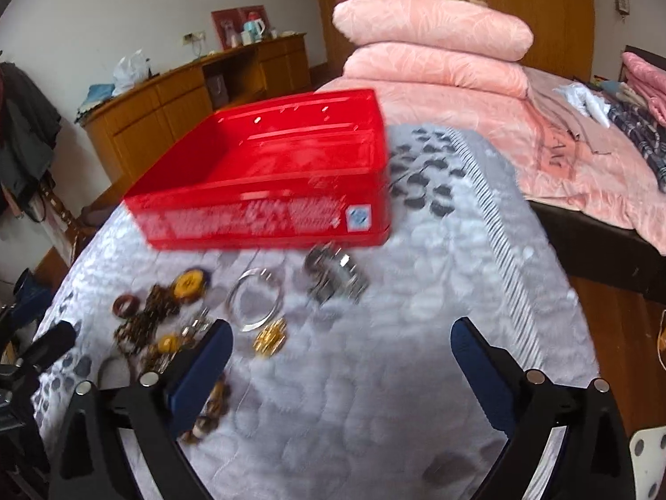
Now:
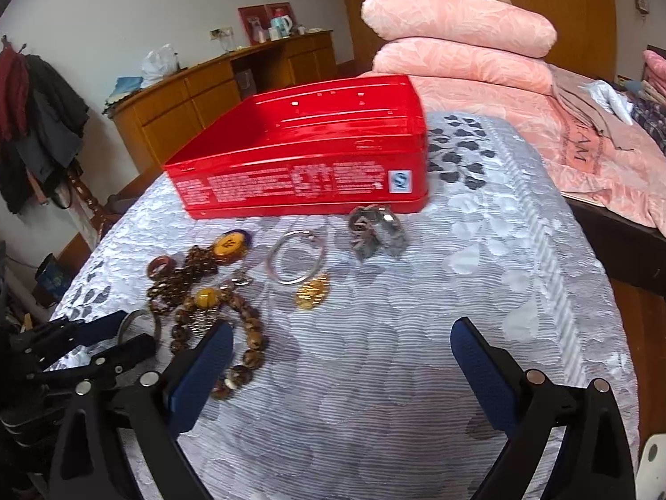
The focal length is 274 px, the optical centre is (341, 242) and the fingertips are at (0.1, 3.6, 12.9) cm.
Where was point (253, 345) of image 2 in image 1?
[215, 395]
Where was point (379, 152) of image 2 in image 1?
[335, 189]
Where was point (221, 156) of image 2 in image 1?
[177, 192]
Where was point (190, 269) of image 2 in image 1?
[153, 310]
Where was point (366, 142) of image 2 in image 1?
[320, 179]
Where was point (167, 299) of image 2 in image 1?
[134, 340]
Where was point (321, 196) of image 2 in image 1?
[279, 232]
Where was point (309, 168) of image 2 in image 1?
[265, 204]
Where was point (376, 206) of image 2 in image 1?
[333, 245]
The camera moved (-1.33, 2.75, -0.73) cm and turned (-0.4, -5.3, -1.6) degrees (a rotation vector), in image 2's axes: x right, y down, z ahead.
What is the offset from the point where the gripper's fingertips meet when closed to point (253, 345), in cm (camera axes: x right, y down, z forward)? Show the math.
In image 1: (215, 395)
Lens distortion: too large to triangulate
Estimated depth: about 14.8 cm
Right of the camera: about -5.2 cm
Down from the camera: about 6.1 cm
Offset = (right, down, depth) - fingertips = (-5.2, 6.1, 14.8) - (0.1, 3.6, 12.9) = (-5.3, 2.5, 1.9) cm
Between the fingers? no
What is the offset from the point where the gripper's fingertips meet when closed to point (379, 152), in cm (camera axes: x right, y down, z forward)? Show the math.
In image 1: (335, 189)
Lens distortion: too large to triangulate
Estimated depth: about 18.2 cm
Right of the camera: about 2.6 cm
Down from the camera: about -6.3 cm
Offset = (right, down, depth) - fingertips = (2.6, -6.3, 18.2) - (0.1, 3.6, 12.9) = (2.5, -9.9, 5.3) cm
Between the fingers? no
